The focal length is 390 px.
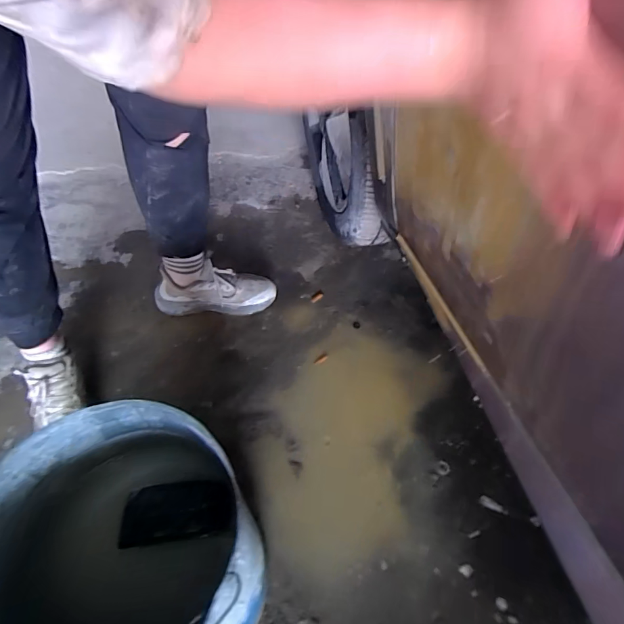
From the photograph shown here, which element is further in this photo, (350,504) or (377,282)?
(377,282)

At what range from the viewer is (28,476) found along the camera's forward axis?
1.442 ft

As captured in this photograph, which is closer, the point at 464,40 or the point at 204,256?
the point at 464,40

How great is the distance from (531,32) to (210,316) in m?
0.88

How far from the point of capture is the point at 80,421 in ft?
1.46

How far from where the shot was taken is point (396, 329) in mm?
955

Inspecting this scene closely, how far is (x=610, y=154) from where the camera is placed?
0.662ft

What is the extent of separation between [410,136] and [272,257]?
0.69 m

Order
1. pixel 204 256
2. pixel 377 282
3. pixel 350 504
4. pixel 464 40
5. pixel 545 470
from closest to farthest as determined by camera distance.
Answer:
1. pixel 464 40
2. pixel 545 470
3. pixel 350 504
4. pixel 204 256
5. pixel 377 282

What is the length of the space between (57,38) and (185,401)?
0.71 meters

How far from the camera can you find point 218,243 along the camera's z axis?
1157mm

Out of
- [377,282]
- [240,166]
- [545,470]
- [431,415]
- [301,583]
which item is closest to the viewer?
[545,470]

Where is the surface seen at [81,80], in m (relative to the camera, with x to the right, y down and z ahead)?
(-0.818, -0.820, 1.384)

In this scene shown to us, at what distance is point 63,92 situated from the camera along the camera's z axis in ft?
4.42

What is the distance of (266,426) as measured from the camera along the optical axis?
2.608 feet

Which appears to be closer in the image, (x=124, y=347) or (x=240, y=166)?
(x=124, y=347)

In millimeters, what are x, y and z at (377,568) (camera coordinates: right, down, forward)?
(109, 424, 644)

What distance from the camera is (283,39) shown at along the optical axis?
282 millimetres

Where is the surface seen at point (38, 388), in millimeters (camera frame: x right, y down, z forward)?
(-513, 144, 733)

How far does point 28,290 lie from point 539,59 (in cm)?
75.0

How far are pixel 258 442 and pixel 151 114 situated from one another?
1.993 ft

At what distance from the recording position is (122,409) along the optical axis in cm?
45.4

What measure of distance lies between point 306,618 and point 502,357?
1.676 feet
